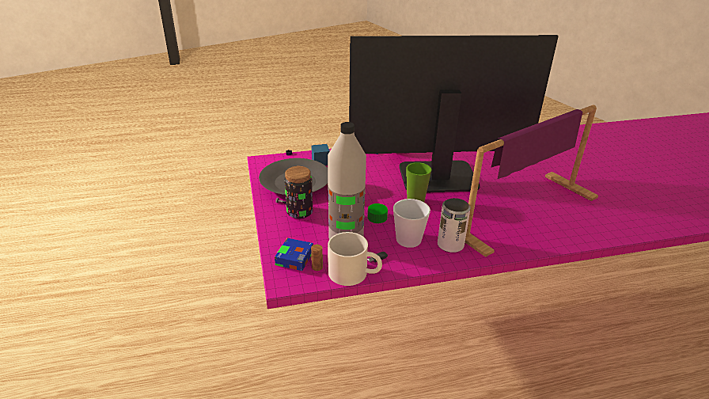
Question: Depth reading at the bottle seen at <346, 184>? Answer in metres. No need to be exact.
Answer: The distance from the camera to the bottle seen at <346, 184> is 1.2 m.

Question: What's the camera's distance to the spot at <127, 253>? Answer in metres. No need to be exact.
Answer: In camera coordinates, the spot at <127, 253> has a depth of 2.2 m.

Question: Compare the depth of the mug seen at <350, 265> and the spot at <511, 56>; which is closer to the camera?
Answer: From the camera's viewpoint, the closer of the mug seen at <350, 265> and the spot at <511, 56> is the mug seen at <350, 265>.

Question: At what distance from the camera does the jar seen at <298, 191> appear? Answer in metres. No need to be exact.
Answer: The jar seen at <298, 191> has a depth from the camera of 1.3 m.

Question: Does the camera see the box seen at <293, 254> from a shorter distance than the spot at <399, 325>? Yes or no?
Answer: Yes.

Question: What's the 3D distance the mug seen at <350, 265> to the bottle seen at <346, 184>? Answer in metres. No need to be exact.
Answer: Going straight from the mug seen at <350, 265> to the bottle seen at <346, 184> covers 0.2 m.

Question: How far is the spot at <567, 237> from me, looking through this camera? Answer in metres. No need to be exact.
Answer: Looking through the camera, the spot at <567, 237> is about 1.3 m away.

